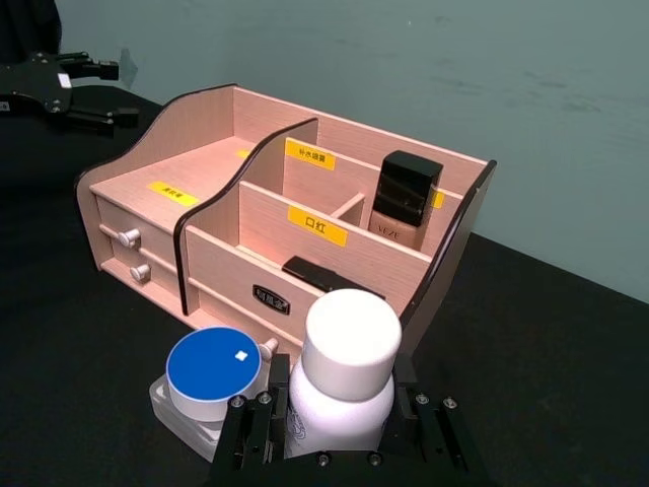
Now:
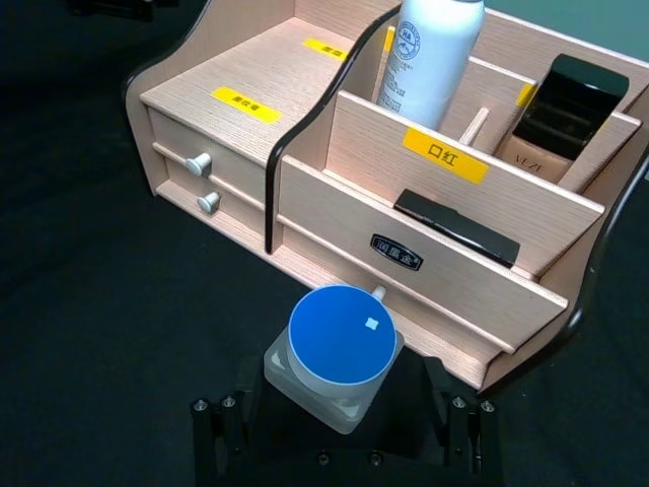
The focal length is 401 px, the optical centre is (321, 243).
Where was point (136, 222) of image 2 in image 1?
[77, 290]
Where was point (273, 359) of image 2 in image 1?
[157, 391]
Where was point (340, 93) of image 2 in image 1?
[241, 183]
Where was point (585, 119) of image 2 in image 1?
[419, 194]
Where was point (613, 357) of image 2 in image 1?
[492, 407]
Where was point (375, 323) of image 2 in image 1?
[244, 355]
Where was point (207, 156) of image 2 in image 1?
[136, 231]
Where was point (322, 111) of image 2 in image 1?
[225, 195]
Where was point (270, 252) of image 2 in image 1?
[186, 313]
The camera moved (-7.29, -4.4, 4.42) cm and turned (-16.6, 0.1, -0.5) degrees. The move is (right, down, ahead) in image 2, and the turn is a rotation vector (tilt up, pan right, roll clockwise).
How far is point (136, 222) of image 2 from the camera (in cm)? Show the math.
Match in image 1: (77, 290)
Lens distortion: small
With the camera's turn undone = (77, 290) rotated by (16.6, -0.1, 0.5) degrees = (74, 171)
Shift in x = 74 − 136 = -62 px
Pixels from centre = 74 − 321 = -247 px
Depth = (focal length × move right − pixels from centre × move ahead) / shift = (401 × (-7.29) − (-247) × 4.42) / (-62) = (-2923.29 − (-1091.74)) / (-62) = -1831.55 / (-62) = 29.5 cm
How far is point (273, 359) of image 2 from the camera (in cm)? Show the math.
Match in image 1: (157, 391)
Lens distortion: small
With the camera's turn undone = (157, 391) rotated by (16.6, -0.1, 0.5) degrees = (165, 267)
Shift in x = 165 − 273 = -108 px
Pixels from centre = 165 − 321 = -156 px
Depth = (focal length × move right − pixels from centre × move ahead) / shift = (401 × (-7.29) − (-156) × 4.42) / (-108) = (-2923.29 − (-689.52)) / (-108) = -2233.77 / (-108) = 20.7 cm
